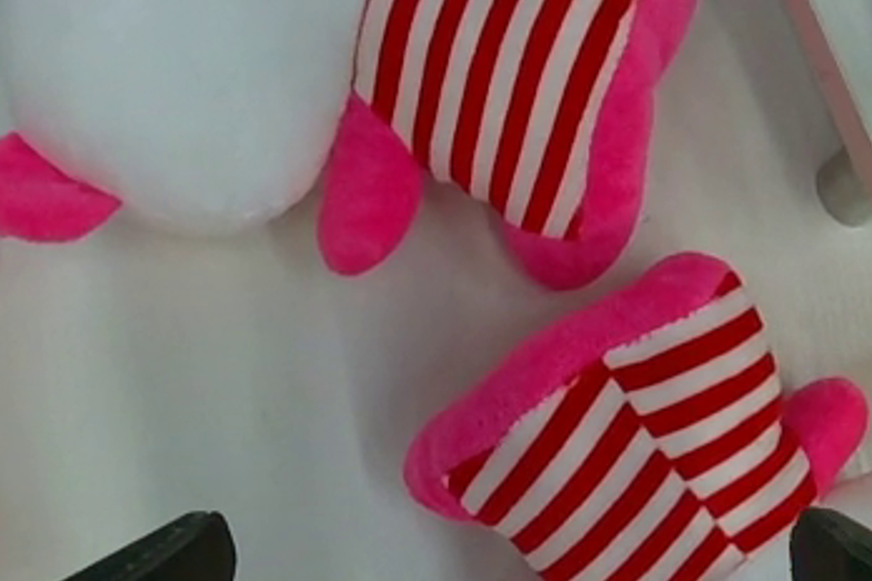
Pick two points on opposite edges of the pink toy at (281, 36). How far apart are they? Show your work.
Physical size ≈ 17.0 cm
Opposite edges: (4, 7), (660, 76)
Size in pixels = √((660 - 4)² + (76 - 7)²) = 660 px
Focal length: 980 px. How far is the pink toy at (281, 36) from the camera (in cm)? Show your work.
Distance = focal length × physical size / size in pixels = 980 × 17.0 / 660 = 25.2 cm
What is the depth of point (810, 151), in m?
0.320
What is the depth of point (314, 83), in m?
0.250
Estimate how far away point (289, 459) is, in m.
0.312
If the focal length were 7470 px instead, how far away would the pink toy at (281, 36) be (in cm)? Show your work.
Distance = focal length × physical size / size in pixels = 7470 × 17.0 / 660 = 192.4 cm
